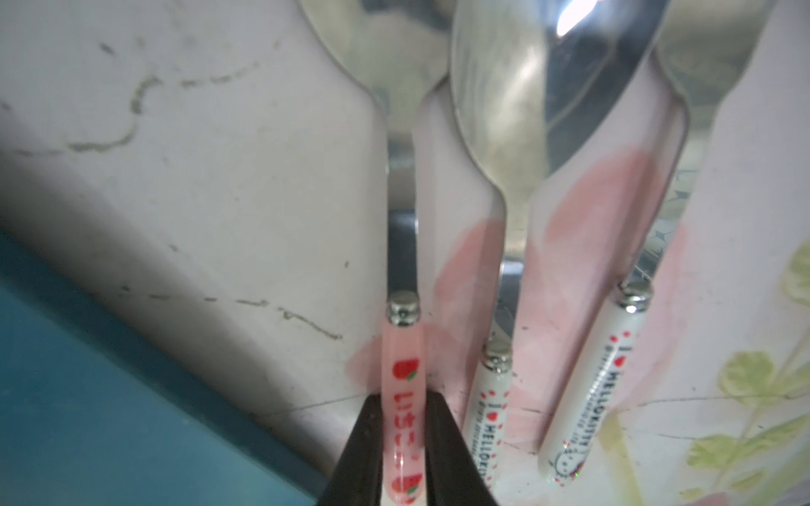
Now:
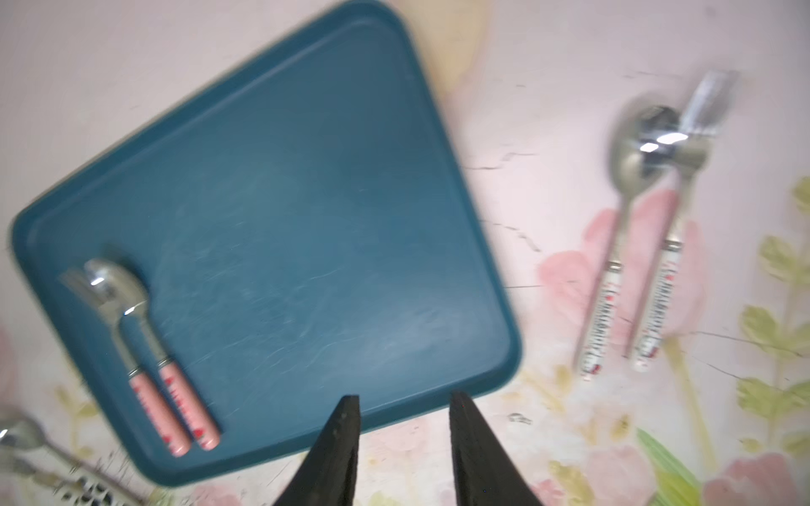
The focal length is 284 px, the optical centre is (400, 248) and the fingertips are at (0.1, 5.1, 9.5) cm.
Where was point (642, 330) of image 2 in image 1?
[562, 441]
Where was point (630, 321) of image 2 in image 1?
[543, 411]
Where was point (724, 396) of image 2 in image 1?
[672, 460]
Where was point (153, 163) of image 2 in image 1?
out of view
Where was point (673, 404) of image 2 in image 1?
[602, 482]
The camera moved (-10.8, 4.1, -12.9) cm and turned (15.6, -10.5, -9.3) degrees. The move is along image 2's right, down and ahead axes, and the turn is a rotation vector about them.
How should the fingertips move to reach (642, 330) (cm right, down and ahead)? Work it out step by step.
Same point in image 1: (562, 441)
Lens distortion: small
With the camera's turn undone = (562, 441) rotated by (-15.6, 10.5, 9.3) degrees = (652, 679)
Disparity in y = 679 - 330 = 349 px
Pixels from centre = 679 - 248 = 431 px
Depth = (focal length * move down - pixels from centre * move ahead) / disparity = (284 * 4.1 - 431 * (-12.9)) / 349 = (1164.4 - (-5559.9)) / 349 = 6724.3 / 349 = 19.3 cm
Right of the camera: about 16.4 cm
Down from the camera: about 5.3 cm
Offset = (right, down, depth) - fingertips = (16.4, 5.3, 19.3) - (0.1, 5.1, 9.5) = (16.3, 0.2, 9.8) cm
If I closed now, would that point be between the fingertips? no
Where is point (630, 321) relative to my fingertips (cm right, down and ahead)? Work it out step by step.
Same point in image 1: (543, 411)
Lens distortion: small
With the camera's turn undone = (543, 411) rotated by (-15.6, 10.5, 9.3) degrees = (619, 610)
Disparity in y = 610 - 321 = 289 px
Pixels from centre = 610 - 248 = 362 px
Depth = (focal length * move down - pixels from centre * move ahead) / disparity = (284 * 4.1 - 362 * (-12.9)) / 289 = (1164.4 - (-4669.8)) / 289 = 5834.2 / 289 = 20.2 cm
Right of the camera: about 16.4 cm
Down from the camera: about 4.8 cm
Offset = (right, down, depth) - fingertips = (16.4, 4.8, 20.2) - (0.1, 5.1, 9.5) = (16.3, -0.3, 10.7) cm
If I closed now, would that point be between the fingertips? no
